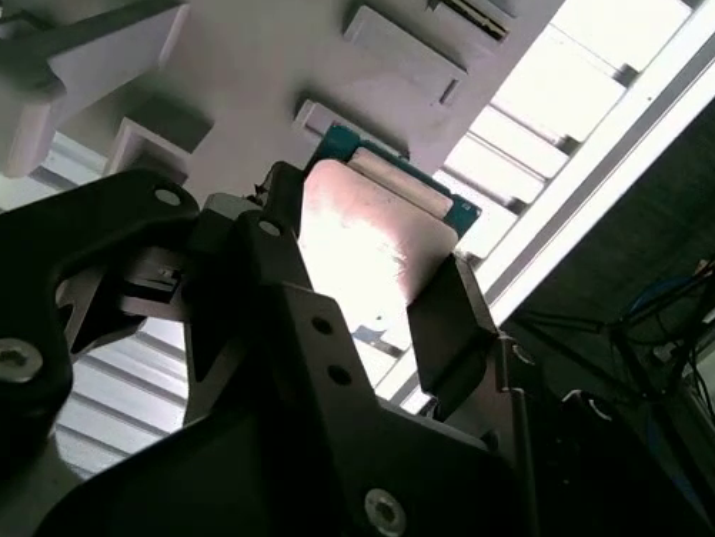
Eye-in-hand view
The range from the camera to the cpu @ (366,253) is 0.152 m.
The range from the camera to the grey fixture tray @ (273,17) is 0.255 m.
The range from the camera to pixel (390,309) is 0.162 m.
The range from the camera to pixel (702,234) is 1.233 m.
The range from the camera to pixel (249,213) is 0.116 m.
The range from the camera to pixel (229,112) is 0.278 m.
